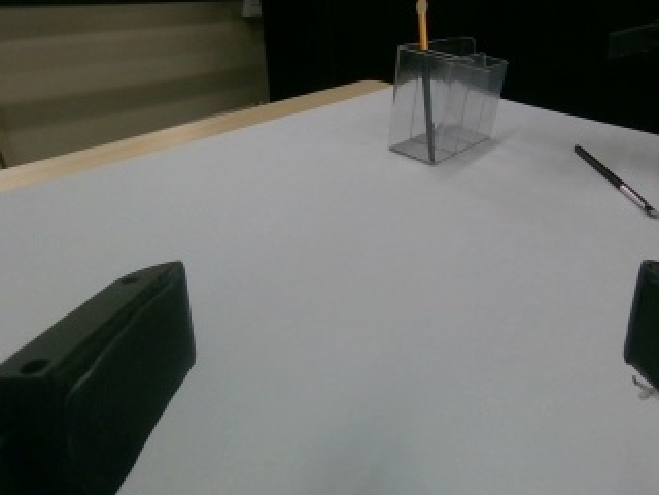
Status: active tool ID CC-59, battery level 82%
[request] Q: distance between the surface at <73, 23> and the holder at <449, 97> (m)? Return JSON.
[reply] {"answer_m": 1.363}
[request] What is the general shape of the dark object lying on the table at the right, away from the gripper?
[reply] It is long, thin and straight, like a stick or pen.
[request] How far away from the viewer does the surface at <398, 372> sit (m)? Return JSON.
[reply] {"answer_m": 0.220}
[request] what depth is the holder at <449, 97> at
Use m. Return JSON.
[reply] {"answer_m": 0.405}
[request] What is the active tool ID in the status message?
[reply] The active tool ID is CC-59.
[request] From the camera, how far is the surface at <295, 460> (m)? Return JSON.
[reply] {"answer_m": 0.182}
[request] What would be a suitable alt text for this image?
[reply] A robot gripper's view over a pale tabletop with a clear holder and a slim dark tool near the back.
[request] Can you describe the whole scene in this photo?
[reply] A mostly empty table with a smooth, pale grey-white surface and a light wood-coloured edge fills the view. Towards the back are a clear container with a slender item standing in it and a dark, thin tool lying on the surface to the right. Black gripper fingers show at the left and right edges, and the background is mostly dark with a beige area at the upper left.
